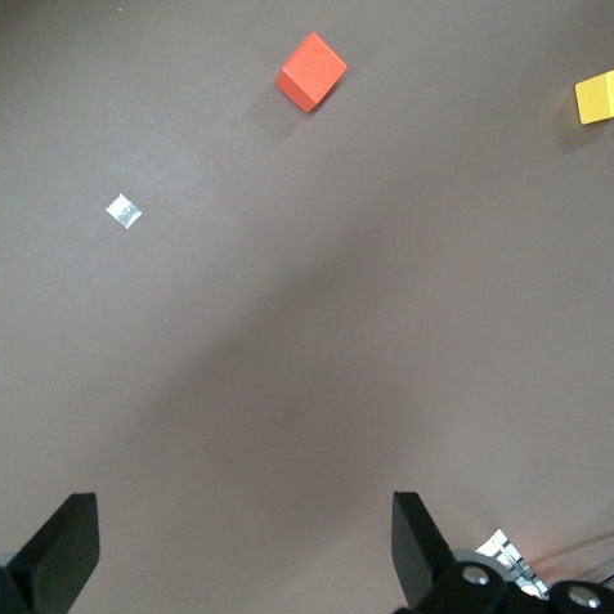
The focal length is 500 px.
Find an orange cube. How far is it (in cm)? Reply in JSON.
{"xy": [312, 71], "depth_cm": 50.1}
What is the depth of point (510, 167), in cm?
59.7
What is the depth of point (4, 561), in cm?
56.8
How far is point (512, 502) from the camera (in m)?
0.679
